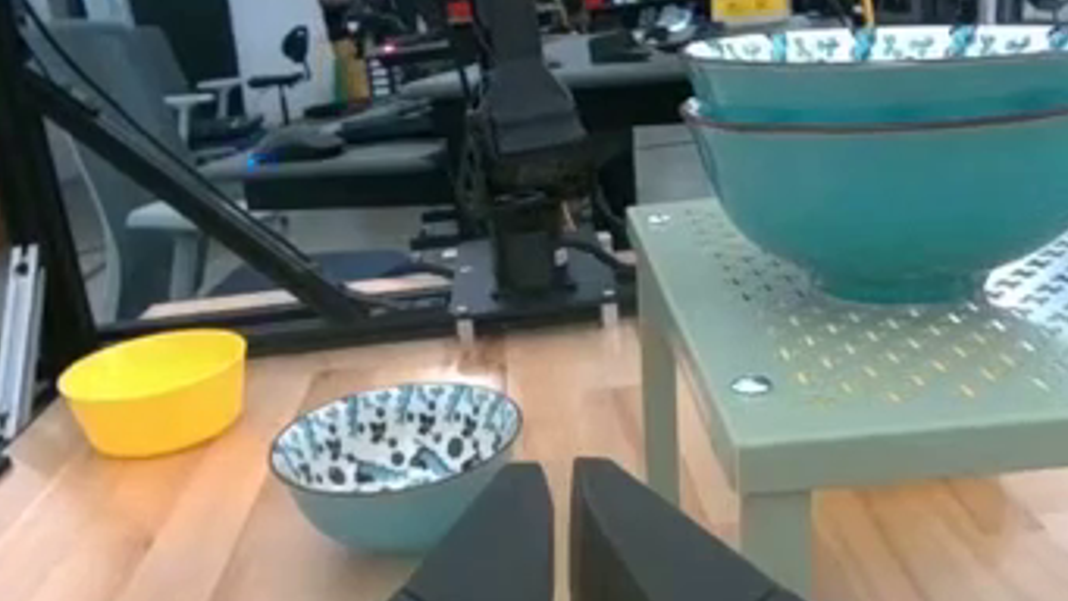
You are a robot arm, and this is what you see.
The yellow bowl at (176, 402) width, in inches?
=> roughly 4.0 inches
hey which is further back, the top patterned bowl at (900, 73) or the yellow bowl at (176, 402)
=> The more distant is the yellow bowl.
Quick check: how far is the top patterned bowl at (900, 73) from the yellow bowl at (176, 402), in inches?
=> approx 19.1 inches
